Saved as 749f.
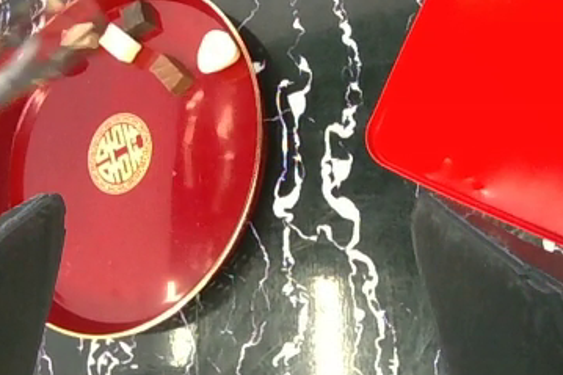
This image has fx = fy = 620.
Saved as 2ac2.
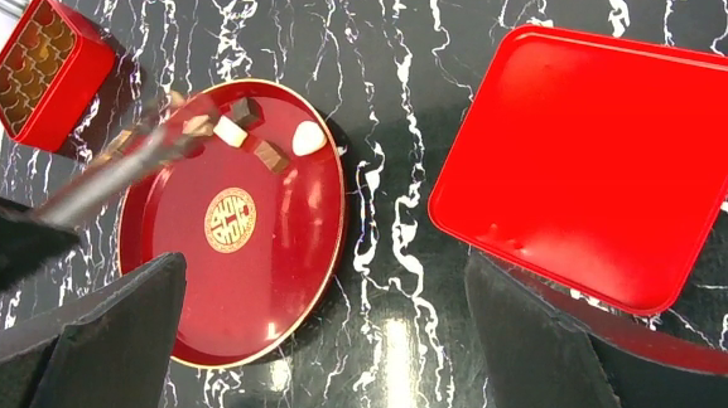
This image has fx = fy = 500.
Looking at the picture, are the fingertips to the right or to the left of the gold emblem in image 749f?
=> Right
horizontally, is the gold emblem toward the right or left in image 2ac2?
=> Left
